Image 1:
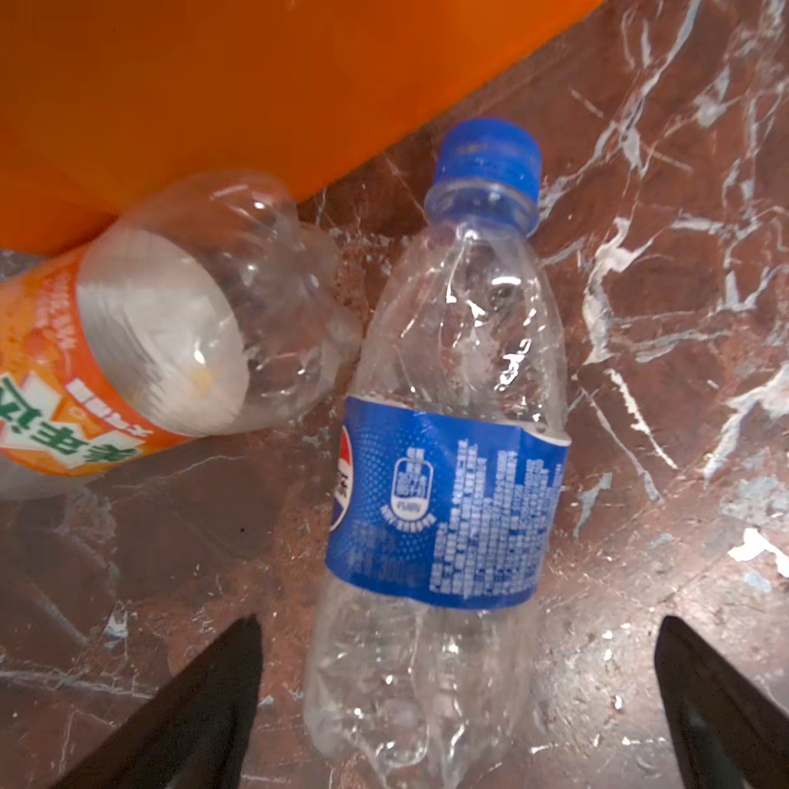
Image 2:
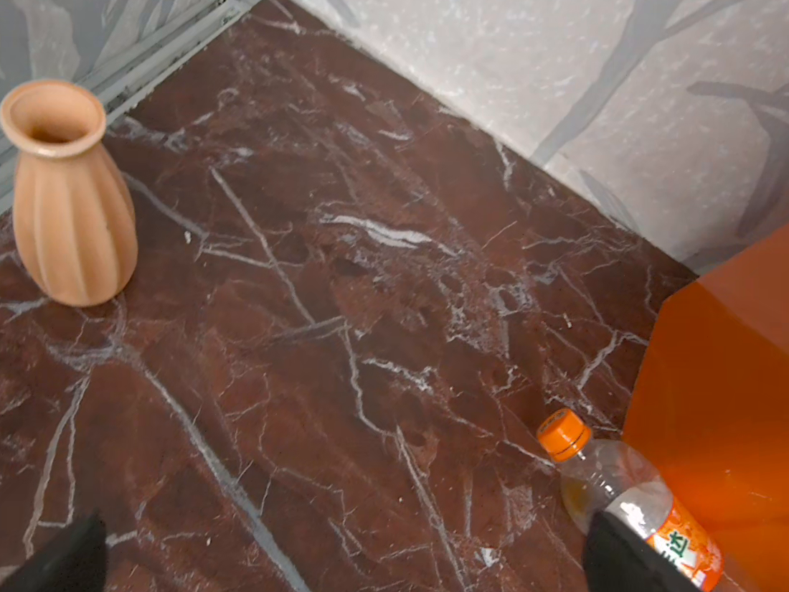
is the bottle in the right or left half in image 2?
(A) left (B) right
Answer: B
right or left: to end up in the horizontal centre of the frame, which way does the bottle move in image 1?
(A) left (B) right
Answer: B
